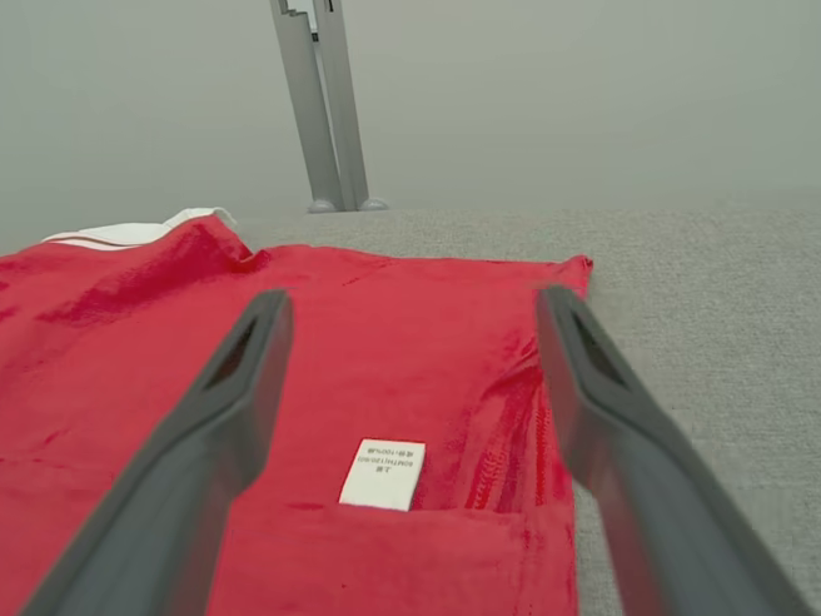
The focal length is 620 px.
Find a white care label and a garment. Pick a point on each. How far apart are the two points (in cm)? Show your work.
White care label: at (383, 476), depth ≈ 23.6 cm
Garment: at (383, 607), depth ≈ 18.8 cm
Gap across the image ≈ 2.3 cm
Depth gap = 23.6 - 18.8 = 4.8 cm
Distance = √(gap across the image² + depth gap²) = √(2.3² + 4.8²) = 5.3 cm
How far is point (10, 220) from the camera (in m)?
0.873
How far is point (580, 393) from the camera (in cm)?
8.5
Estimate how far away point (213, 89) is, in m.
0.741
